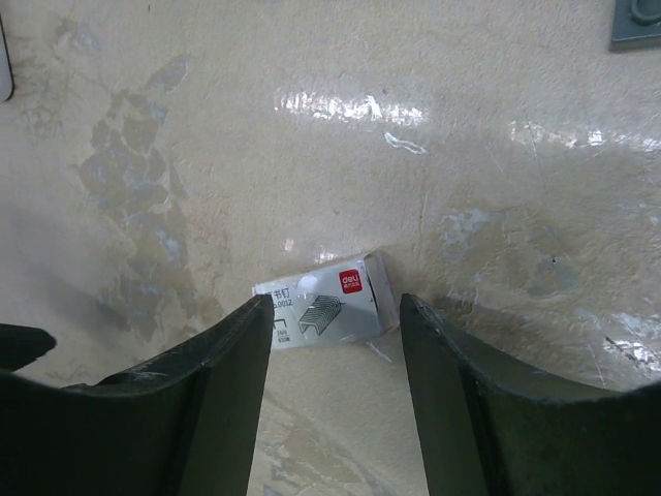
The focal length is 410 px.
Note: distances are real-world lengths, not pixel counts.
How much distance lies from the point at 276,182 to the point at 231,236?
0.039 meters

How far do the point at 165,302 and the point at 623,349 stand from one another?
0.217m

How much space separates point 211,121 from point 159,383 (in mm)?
158

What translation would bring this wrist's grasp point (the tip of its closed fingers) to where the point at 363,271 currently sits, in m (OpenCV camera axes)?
(0.010, -0.012, 0.000)

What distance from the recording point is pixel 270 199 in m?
0.186

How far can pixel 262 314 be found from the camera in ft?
0.425

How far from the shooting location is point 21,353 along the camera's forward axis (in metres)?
0.208

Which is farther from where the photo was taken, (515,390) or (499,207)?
(499,207)

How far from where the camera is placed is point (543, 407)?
46mm

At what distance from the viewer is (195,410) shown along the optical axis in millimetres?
70

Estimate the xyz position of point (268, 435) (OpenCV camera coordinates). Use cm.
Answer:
(-3.7, 9.4, 21.0)

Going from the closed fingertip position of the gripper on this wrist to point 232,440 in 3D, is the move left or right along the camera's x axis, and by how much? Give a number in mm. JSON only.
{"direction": "left", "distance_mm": 23}

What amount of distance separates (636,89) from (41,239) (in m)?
0.350

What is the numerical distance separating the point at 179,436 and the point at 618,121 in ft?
0.458

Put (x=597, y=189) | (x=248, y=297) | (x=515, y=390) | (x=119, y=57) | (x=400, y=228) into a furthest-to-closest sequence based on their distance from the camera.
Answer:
(x=119, y=57)
(x=248, y=297)
(x=400, y=228)
(x=597, y=189)
(x=515, y=390)

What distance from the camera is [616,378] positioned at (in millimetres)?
129

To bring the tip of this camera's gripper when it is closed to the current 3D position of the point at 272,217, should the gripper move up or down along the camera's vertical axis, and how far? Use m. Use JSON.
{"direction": "up", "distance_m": 0.035}

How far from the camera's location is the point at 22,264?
0.310 metres

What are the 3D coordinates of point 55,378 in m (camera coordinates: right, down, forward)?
(-0.221, 0.097, 0.312)

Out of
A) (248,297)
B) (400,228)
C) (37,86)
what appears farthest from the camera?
(37,86)

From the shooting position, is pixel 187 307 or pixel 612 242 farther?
pixel 187 307

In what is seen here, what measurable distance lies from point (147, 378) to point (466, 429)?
0.188 ft

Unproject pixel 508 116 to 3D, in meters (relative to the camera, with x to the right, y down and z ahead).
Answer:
(0.056, -0.046, 0.134)

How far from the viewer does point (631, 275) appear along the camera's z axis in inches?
4.86

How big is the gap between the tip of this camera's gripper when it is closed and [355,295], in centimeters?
0.9

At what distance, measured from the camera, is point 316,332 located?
164 mm

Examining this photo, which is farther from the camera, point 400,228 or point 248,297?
point 248,297
